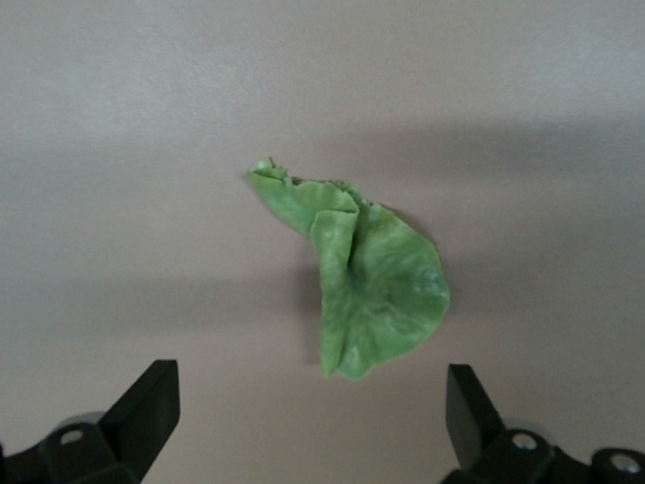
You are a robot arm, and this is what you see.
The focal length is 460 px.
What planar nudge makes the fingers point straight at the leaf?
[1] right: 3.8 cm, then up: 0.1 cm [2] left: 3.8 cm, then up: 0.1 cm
1
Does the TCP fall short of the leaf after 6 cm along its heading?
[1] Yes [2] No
1
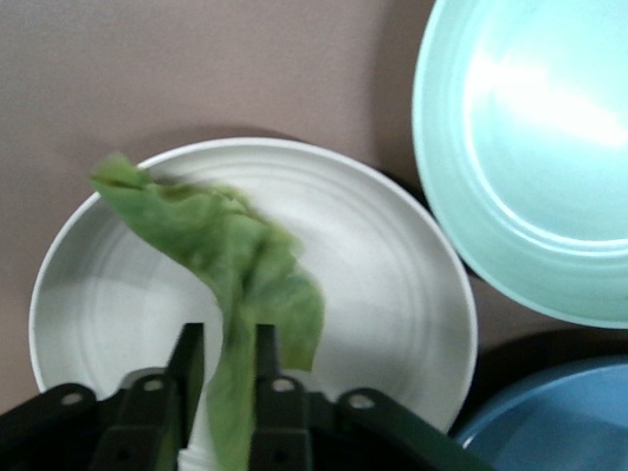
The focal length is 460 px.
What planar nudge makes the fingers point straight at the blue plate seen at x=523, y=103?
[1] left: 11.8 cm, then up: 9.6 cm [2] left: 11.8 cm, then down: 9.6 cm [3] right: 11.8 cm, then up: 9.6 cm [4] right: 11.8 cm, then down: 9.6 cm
3
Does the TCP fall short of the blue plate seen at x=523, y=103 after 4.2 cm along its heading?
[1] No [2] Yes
1
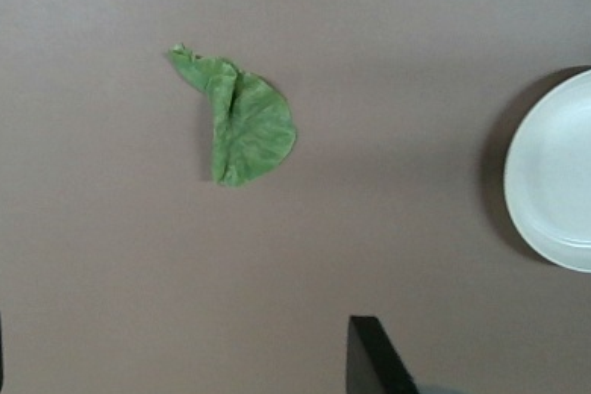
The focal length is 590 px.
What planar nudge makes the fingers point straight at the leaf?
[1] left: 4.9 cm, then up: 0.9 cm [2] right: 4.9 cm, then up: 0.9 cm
2
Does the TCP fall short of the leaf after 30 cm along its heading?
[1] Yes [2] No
1
